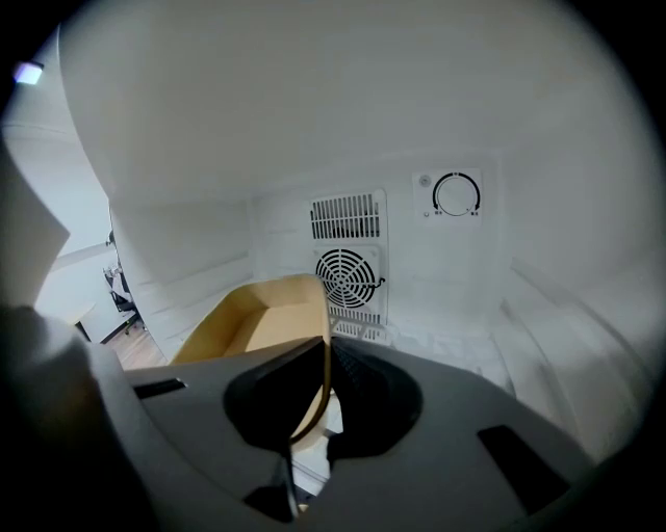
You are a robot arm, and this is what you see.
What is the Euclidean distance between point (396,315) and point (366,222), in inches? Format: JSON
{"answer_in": 4.9}
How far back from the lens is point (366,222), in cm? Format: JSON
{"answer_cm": 17.3}
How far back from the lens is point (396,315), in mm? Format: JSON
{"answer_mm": 189}
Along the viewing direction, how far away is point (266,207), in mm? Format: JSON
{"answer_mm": 235}
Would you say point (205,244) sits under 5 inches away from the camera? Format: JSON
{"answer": false}
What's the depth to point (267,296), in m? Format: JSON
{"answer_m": 0.162}
